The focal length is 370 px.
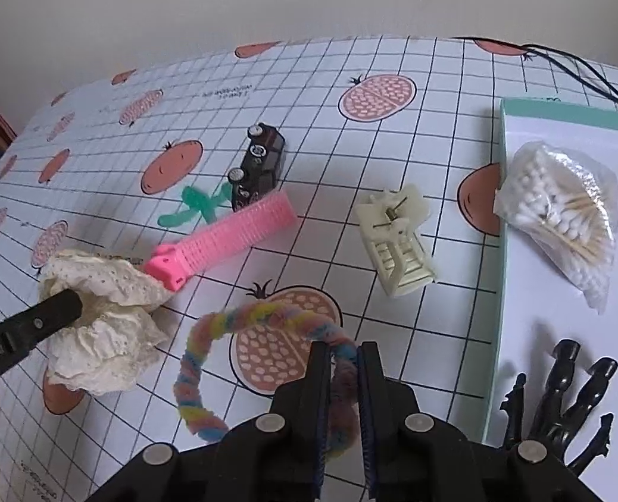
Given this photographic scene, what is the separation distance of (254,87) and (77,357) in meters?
0.30

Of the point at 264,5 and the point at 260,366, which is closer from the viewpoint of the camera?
the point at 260,366

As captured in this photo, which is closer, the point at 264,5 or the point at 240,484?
the point at 240,484

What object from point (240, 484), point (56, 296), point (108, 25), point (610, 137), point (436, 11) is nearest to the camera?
point (240, 484)

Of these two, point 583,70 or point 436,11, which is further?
point 436,11

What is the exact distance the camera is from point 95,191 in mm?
358

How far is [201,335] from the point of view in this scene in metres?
0.14

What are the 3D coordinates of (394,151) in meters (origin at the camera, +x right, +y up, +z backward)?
(0.061, 0.072, -0.253)

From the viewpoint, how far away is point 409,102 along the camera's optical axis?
27.6 centimetres

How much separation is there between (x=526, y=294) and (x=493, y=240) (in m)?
0.04

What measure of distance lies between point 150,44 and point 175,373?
23.34 inches

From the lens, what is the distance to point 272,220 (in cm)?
23.4

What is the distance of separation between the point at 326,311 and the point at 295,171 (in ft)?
0.38

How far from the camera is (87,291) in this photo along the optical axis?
0.599ft

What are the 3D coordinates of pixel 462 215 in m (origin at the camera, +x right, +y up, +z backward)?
(0.094, 0.022, -0.211)

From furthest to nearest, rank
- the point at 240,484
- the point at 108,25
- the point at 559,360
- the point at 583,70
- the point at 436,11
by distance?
1. the point at 108,25
2. the point at 436,11
3. the point at 583,70
4. the point at 559,360
5. the point at 240,484

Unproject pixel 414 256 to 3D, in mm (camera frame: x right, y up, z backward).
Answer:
(52, -3, -177)

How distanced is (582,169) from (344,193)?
15.2 centimetres

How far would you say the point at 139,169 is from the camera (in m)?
0.34

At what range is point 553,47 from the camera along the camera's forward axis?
1.021ft

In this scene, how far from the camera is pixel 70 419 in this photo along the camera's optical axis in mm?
221

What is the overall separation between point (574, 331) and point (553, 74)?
24.1 cm

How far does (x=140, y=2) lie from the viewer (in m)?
0.46
